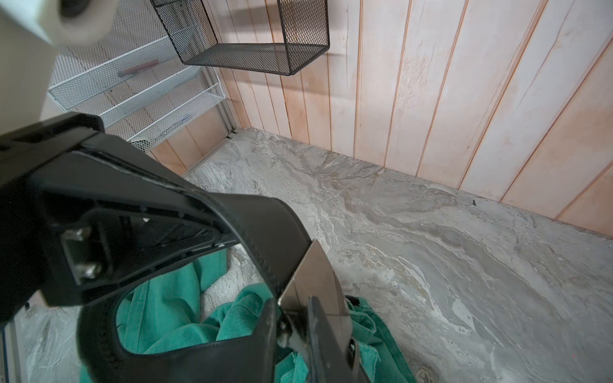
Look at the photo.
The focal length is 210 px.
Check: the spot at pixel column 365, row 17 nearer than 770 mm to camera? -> Yep.
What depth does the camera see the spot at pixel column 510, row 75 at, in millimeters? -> 298 mm.
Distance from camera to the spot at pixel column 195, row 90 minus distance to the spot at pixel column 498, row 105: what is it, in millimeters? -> 307 mm.
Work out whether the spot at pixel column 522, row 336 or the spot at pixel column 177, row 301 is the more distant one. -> The spot at pixel column 177, row 301.
